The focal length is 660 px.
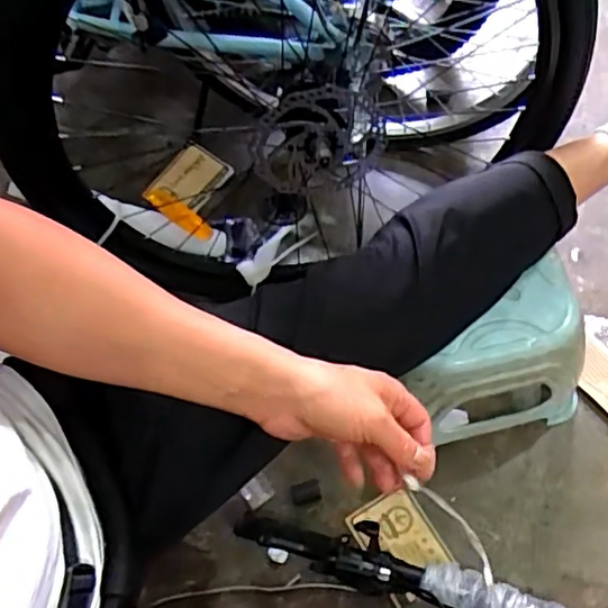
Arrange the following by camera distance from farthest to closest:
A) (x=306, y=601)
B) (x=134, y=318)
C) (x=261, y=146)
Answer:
(x=306, y=601), (x=261, y=146), (x=134, y=318)

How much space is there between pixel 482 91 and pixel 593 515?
625mm

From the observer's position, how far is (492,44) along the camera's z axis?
904mm

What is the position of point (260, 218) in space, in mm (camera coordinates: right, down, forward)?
(-69, -141, 1120)

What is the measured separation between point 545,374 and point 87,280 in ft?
1.74

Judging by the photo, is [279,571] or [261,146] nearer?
[261,146]

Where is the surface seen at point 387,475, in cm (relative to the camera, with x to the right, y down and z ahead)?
(6.8, 13.9, 52.4)

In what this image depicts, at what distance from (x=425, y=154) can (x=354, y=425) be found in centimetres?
75.6

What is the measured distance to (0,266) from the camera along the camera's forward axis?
0.42 metres

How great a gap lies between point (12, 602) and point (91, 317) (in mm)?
173

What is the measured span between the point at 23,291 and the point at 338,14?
0.57 m

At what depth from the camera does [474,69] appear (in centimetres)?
95.6

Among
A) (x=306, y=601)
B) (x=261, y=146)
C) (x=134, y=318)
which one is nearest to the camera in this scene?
(x=134, y=318)

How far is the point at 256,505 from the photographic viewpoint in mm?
883

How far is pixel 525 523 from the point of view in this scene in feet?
2.71

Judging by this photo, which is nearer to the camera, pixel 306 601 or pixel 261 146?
pixel 261 146

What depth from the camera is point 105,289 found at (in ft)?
1.47

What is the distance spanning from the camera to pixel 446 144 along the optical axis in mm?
1086

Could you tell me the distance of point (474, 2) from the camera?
83.3cm

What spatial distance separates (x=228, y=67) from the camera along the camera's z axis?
96.0cm

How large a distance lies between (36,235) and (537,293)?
1.743 ft

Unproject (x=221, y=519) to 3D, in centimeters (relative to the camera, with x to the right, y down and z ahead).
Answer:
(-10.6, 28.8, 88.4)
